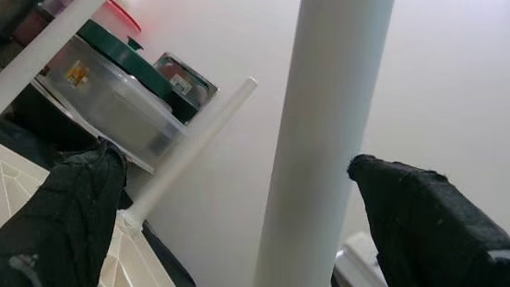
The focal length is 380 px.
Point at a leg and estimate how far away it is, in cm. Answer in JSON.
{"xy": [335, 103], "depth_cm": 10.2}
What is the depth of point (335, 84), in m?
0.101
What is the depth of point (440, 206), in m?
0.070
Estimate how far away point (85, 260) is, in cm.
7.3
